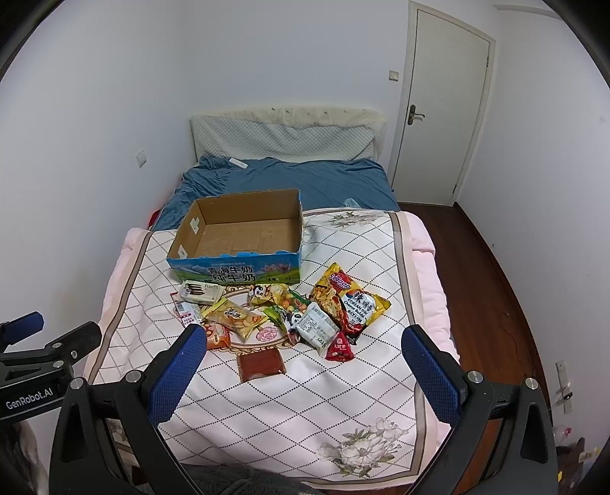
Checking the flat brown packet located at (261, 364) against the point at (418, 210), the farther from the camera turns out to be the point at (418, 210).
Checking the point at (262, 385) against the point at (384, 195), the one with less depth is the point at (262, 385).
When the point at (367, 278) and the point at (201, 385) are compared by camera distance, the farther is the point at (367, 278).
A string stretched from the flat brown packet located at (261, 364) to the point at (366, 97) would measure 181.0 cm.
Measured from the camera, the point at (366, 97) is 142.1 cm away.
